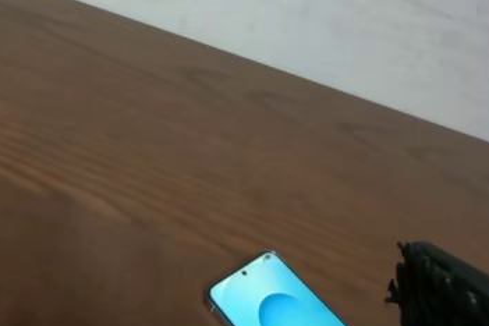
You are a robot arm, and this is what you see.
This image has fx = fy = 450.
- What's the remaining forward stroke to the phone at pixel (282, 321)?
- 12.2 cm ahead.
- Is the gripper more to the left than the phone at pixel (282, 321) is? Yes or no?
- Yes
